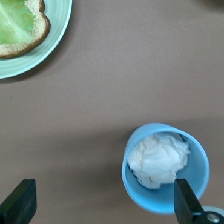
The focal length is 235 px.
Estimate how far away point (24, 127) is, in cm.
31.1
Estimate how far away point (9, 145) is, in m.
0.312
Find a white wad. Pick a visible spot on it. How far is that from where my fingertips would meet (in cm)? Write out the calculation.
Where the fingertips would meet: pixel (105, 184), depth ≈ 16.4 cm
White wad: pixel (158, 159), depth ≈ 25.5 cm
Ahead = object depth - fingertip depth = 25.5 - 16.4 = 9.1 cm
Right of the fingertips ≈ 5.2 cm
Down from the fingertips ≈ 0.8 cm
Straight-line distance = sqrt(ahead^2 + right^2 + down^2) = sqrt(9.1^2 + 5.2^2 + 0.8^2) = 10.5 cm
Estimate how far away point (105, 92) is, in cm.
31.1
